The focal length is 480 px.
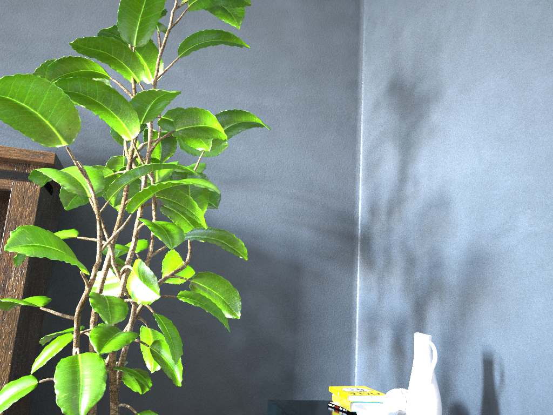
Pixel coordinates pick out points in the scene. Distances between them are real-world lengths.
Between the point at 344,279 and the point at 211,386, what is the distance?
2.56ft

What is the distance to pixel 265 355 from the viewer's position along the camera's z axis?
213 cm

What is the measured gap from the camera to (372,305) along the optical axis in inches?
84.4

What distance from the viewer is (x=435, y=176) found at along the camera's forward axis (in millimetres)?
1776

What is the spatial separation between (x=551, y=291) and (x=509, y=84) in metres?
0.63

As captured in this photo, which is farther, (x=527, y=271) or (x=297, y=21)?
(x=297, y=21)

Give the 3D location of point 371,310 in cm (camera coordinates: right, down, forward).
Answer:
(43, 43, 215)

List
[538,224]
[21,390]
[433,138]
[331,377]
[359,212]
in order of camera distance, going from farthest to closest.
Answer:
[359,212], [331,377], [433,138], [538,224], [21,390]

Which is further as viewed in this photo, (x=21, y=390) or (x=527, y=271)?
(x=527, y=271)

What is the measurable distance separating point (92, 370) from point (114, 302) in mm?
169

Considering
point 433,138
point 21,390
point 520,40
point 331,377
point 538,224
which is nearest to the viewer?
point 21,390

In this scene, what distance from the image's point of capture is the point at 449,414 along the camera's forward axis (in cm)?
154

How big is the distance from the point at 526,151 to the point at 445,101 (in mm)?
486

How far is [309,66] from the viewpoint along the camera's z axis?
2.46 m

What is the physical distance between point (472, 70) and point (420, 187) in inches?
18.1

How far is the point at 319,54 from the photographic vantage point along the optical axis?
2496 mm

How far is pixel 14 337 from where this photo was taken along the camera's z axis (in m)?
1.51

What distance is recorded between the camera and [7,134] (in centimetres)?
202

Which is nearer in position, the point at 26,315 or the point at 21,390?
the point at 21,390

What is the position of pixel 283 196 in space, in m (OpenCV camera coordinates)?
(0.03, -0.09, 2.30)

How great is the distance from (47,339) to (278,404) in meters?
0.77

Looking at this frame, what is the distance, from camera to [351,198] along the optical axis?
2.39m

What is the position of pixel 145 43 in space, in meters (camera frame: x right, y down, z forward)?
(-0.41, -0.54, 1.49)
